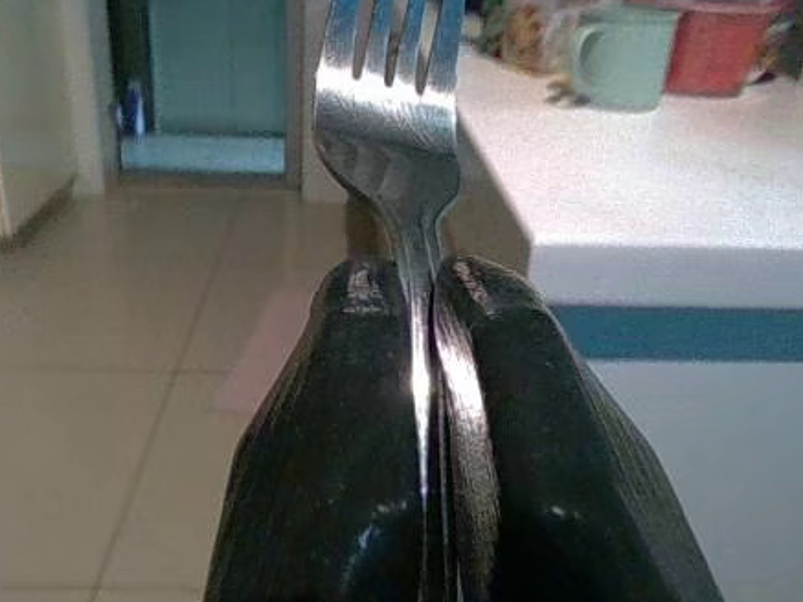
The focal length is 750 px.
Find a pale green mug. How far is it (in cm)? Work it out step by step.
Position in the image: (622, 43)
Opposite edges: (572, 50), (668, 63)
Span in the image = √((668 - 572)² + (63 - 50)²) = 97 px
Actual span ≈ 8.0 cm
Distance from the camera = focal length · actual span / span in the image = 750 · 8.0 / 97 = 61.9 cm
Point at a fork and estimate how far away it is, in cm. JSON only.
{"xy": [384, 112], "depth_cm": 12.6}
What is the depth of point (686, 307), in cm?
36.8
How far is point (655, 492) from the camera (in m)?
0.061
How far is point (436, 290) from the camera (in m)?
0.089
